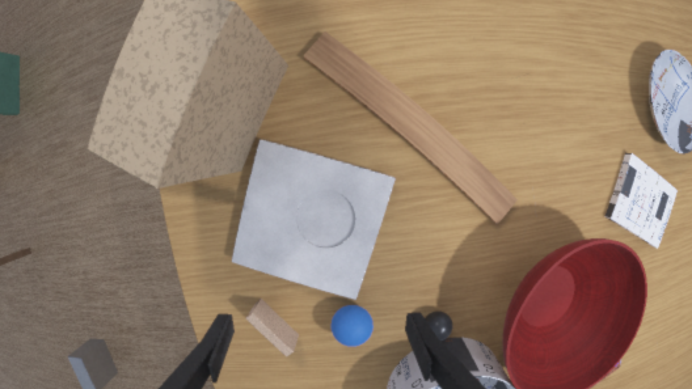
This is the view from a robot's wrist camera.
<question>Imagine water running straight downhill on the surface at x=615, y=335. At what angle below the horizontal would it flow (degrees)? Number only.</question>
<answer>69</answer>
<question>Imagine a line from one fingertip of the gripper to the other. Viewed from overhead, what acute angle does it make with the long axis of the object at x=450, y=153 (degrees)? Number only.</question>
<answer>39</answer>
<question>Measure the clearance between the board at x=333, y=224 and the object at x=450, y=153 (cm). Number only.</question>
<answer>3</answer>
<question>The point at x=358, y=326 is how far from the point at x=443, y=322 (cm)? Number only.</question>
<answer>8</answer>
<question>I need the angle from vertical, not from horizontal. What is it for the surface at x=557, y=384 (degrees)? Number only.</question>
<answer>18</answer>
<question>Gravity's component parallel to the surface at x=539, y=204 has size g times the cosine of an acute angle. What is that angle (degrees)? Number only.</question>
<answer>90</answer>
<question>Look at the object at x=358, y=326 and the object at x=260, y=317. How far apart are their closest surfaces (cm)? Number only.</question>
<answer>4</answer>
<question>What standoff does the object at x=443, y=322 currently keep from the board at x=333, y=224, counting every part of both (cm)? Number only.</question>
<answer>7</answer>
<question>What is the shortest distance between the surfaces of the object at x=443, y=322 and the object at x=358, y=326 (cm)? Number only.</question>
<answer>5</answer>
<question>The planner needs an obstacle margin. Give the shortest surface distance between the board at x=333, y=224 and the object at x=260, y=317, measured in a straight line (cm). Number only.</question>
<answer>4</answer>
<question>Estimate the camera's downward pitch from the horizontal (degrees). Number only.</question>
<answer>83</answer>
